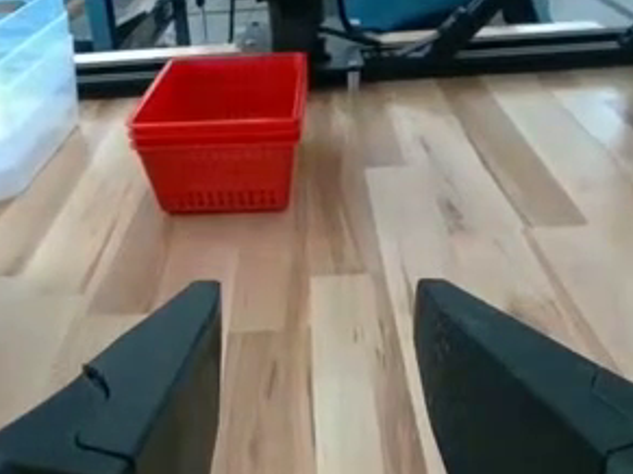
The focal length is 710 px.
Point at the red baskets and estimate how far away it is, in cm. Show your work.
Pixel: (220, 131)
Edge pixels: (131, 135), (301, 131)
Span in the image = √((301 - 131)² + (135 - 131)²) = 170 px
Physical span ≈ 11.0 cm
Depth = focal length × physical span / span in the image = 710 × 11.0 / 170 = 45.9 cm
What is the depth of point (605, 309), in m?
0.367
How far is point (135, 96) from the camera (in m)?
0.738
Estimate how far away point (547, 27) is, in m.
0.768
